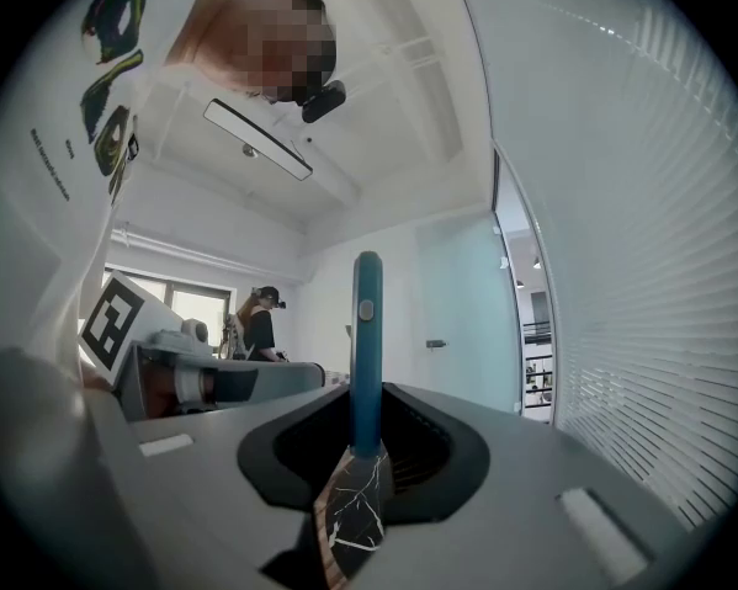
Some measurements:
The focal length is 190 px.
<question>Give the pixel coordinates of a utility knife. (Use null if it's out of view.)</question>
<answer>(366, 352)</answer>
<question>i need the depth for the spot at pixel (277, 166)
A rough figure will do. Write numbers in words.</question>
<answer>seven feet</answer>
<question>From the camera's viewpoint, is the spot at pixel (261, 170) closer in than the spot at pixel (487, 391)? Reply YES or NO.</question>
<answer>NO</answer>
